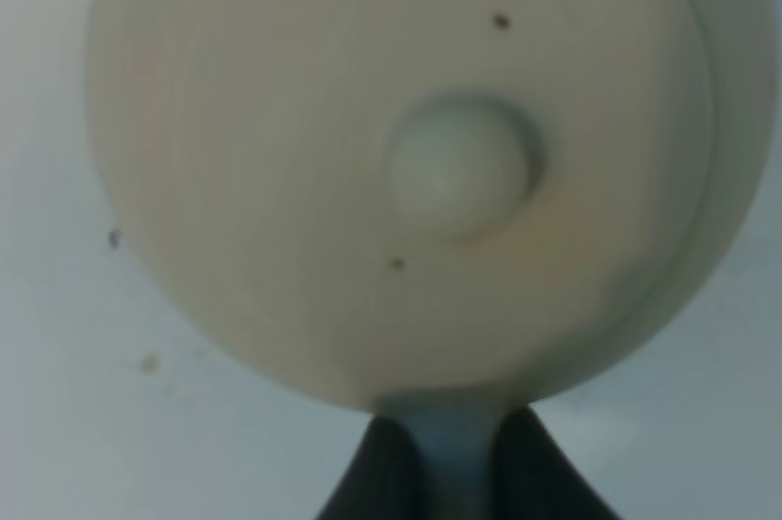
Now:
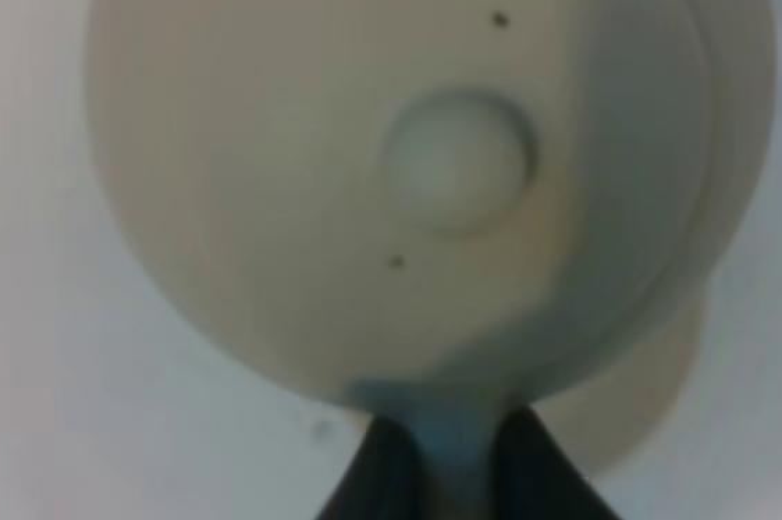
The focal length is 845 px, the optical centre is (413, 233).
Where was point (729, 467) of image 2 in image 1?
[714, 391]
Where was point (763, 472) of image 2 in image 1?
[759, 403]
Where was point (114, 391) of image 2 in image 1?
out of view
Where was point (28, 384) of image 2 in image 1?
out of view
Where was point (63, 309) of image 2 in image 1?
out of view
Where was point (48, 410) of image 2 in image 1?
out of view
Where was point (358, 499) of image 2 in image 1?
on the gripper
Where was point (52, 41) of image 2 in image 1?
out of view
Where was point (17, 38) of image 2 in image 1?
out of view
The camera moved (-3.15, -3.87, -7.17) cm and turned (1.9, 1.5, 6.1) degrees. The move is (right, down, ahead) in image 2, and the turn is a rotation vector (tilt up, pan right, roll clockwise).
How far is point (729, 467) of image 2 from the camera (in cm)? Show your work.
In image 1: (714, 391)
Lens distortion: small
Without the rotation = (714, 391) rotated by (-1.9, -1.5, -6.1) degrees = (708, 387)
Disparity in y = 387 - 467 = -80 px
Pixels from centre = 387 - 233 = 154 px
Depth = (focal length * move down - pixels from centre * move ahead) / disparity = (845 * (-3.87) - 154 * (-7.17)) / (-80) = (-3270.15 - (-1104.18)) / (-80) = -2165.97 / (-80) = 27.1 cm
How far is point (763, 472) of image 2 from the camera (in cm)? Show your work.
In image 1: (759, 403)
Lens distortion: small
Without the rotation = (759, 403) rotated by (-1.9, -1.5, -6.1) degrees = (753, 394)
Disparity in y = 394 - 472 = -78 px
Pixels from centre = 394 - 233 = 161 px
Depth = (focal length * move down - pixels from centre * move ahead) / disparity = (845 * (-3.87) - 161 * (-7.17)) / (-78) = (-3270.15 - (-1154.37)) / (-78) = -2115.78 / (-78) = 27.1 cm
